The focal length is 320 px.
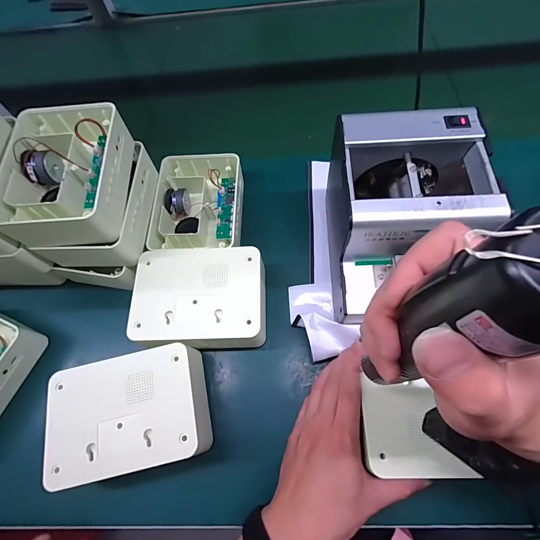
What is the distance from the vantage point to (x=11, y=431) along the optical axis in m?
0.363

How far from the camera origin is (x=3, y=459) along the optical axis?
1.177ft

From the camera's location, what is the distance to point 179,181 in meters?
0.428

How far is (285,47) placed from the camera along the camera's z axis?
26.16 inches

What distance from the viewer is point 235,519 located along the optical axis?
11.38 inches

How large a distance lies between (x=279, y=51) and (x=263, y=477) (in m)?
0.754

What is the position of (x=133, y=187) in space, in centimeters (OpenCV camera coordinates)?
(-15.2, -9.2, 35.3)

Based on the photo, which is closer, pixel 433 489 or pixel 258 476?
pixel 433 489

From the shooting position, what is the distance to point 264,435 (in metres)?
0.328

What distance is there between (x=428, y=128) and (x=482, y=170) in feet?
0.195

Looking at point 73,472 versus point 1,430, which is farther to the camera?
point 1,430

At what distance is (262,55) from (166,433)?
719mm

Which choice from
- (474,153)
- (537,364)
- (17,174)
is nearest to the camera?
(537,364)

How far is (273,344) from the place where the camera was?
0.367 meters

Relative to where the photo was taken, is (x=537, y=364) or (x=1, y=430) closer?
(x=537, y=364)

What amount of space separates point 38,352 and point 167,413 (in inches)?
7.77

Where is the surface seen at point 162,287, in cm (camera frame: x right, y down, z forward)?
(-11.6, 1.9, 34.3)

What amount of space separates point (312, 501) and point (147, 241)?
0.309 m

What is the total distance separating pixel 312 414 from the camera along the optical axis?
297mm

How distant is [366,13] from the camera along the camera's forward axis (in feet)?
1.996

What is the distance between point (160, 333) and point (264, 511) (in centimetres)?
18.6

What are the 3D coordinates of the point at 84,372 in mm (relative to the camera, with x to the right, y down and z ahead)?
(-181, 100, 310)

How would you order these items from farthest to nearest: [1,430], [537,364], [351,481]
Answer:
[1,430], [351,481], [537,364]
